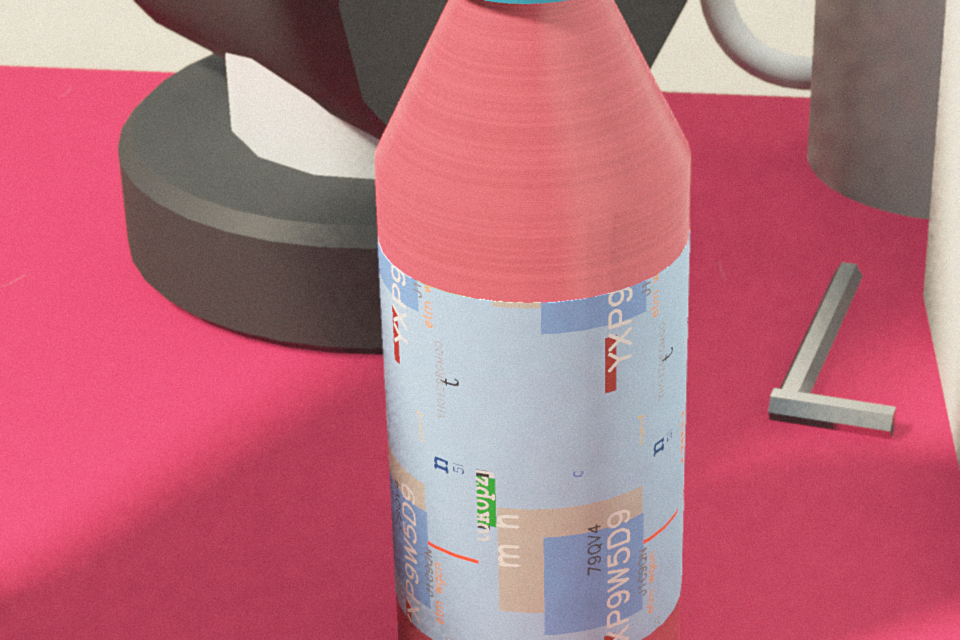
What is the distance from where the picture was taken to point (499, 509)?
1.327 feet

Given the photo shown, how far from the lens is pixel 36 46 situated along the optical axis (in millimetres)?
1023

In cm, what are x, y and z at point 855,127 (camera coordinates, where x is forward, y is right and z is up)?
(61.5, 10.1, 5.2)

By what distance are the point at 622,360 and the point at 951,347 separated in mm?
151

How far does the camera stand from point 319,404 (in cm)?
53.5

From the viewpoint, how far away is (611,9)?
1.261ft

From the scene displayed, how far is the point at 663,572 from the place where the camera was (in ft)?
1.394

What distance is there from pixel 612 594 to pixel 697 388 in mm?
129

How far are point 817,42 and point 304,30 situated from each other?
17.1 centimetres

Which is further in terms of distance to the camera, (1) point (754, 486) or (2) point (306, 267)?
(2) point (306, 267)

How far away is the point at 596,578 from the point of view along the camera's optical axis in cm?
41.3

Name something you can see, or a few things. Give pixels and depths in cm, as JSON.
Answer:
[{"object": "hex key", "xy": [809, 367], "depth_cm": 53.2}]

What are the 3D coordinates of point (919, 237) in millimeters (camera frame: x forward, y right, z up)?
(604, 117, 22)

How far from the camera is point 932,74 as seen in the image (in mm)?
594

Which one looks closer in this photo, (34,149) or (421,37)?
(421,37)

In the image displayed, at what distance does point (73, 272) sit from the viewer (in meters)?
0.598

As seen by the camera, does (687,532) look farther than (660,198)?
Yes

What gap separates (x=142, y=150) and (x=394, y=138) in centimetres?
20.1
